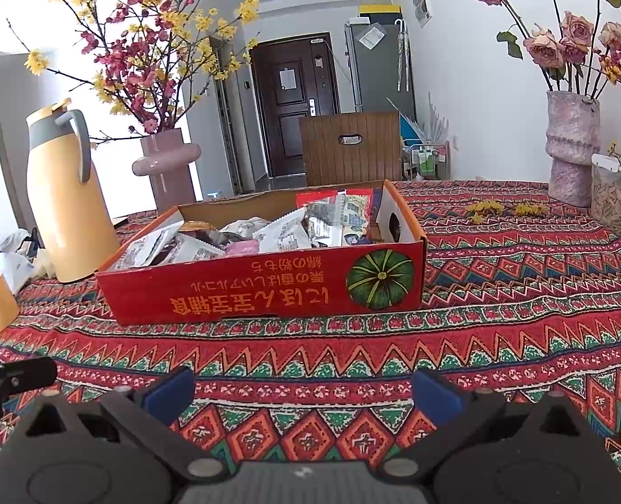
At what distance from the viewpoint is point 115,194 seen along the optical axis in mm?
2764

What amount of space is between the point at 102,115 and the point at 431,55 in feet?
9.201

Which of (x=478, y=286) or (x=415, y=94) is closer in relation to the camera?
(x=478, y=286)

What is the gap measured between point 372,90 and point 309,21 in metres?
1.990

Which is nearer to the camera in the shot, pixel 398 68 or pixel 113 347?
pixel 113 347

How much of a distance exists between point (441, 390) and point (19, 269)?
732 mm

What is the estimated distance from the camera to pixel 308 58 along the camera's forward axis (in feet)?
13.936

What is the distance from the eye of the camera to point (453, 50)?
149.8 centimetres

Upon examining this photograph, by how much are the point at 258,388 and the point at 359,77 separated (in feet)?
10.309

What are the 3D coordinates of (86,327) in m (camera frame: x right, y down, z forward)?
(-0.267, 0.083, 0.325)

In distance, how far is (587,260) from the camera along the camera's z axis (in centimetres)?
33.0

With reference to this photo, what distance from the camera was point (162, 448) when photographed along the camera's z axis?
53 mm

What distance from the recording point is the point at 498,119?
3.831 ft

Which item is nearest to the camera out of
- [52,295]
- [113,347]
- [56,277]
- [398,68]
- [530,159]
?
[113,347]

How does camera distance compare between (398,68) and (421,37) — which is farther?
(398,68)

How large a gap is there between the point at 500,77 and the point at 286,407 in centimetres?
141.0

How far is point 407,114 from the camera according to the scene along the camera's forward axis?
9.401ft

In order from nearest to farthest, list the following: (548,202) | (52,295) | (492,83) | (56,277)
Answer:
1. (52,295)
2. (56,277)
3. (548,202)
4. (492,83)

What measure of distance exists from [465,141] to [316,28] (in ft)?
11.146

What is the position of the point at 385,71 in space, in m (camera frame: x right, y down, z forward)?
(0.696, -1.695, 2.727)

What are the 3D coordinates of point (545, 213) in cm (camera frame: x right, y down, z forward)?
(42.4, -8.3, 49.3)

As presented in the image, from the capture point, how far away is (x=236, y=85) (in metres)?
3.698

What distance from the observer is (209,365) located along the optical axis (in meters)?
0.254
